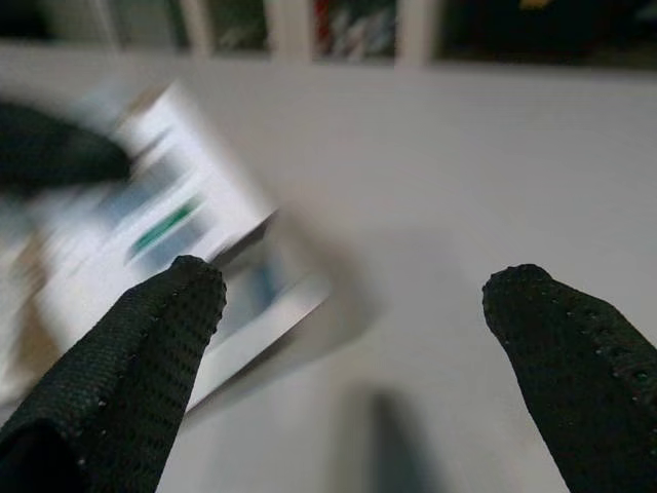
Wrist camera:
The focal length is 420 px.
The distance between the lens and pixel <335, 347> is 16.1 cm.
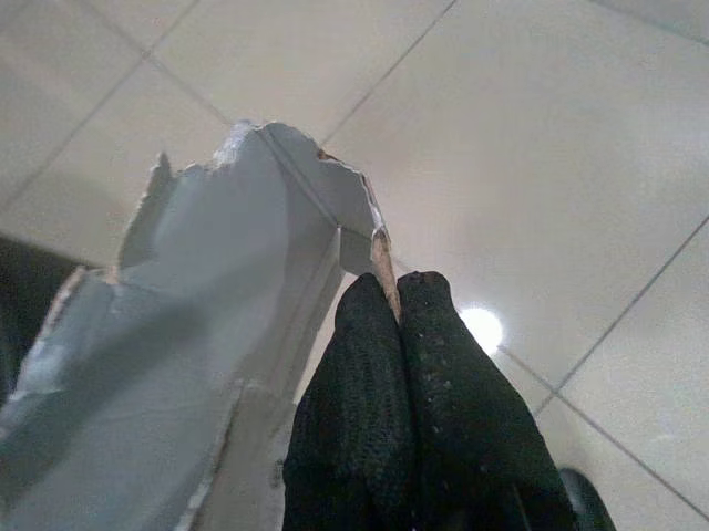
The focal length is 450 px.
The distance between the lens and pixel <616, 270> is 58.9 cm.
